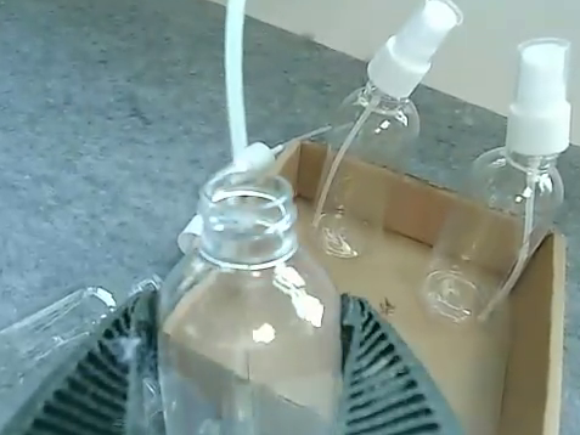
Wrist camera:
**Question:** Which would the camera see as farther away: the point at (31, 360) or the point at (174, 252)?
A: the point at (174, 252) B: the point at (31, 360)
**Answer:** A

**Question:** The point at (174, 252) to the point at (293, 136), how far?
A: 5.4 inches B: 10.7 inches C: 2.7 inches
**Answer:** A

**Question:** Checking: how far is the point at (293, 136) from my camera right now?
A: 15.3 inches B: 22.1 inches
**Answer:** A

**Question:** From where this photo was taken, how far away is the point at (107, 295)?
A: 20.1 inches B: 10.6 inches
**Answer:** B

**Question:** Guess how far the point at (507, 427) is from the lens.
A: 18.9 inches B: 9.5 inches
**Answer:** B

